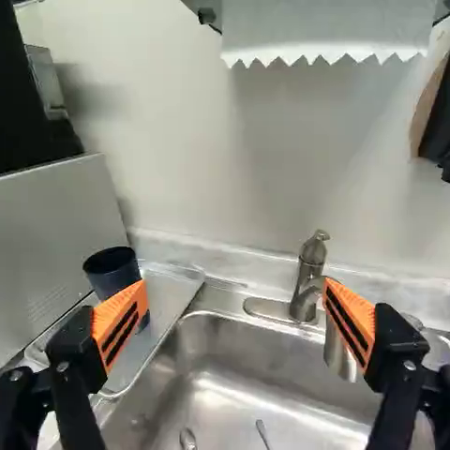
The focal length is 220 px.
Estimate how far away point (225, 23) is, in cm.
23.1
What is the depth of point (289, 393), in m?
0.520
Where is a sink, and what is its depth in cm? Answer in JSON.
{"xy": [234, 383], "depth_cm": 55.5}
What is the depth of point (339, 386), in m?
0.472
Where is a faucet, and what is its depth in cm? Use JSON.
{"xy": [309, 267], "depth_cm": 41.2}
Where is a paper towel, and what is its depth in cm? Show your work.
Pixel: (323, 28)
Edges: (222, 34), (429, 34)
Size in pixels = 429 - 222 = 207 px
Actual size ≈ 19.7 cm
Distance from the camera = focal length · actual size / size in pixels = 220 · 19.7 / 207 = 20.9 cm
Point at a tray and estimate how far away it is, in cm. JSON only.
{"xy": [172, 291], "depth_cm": 56.4}
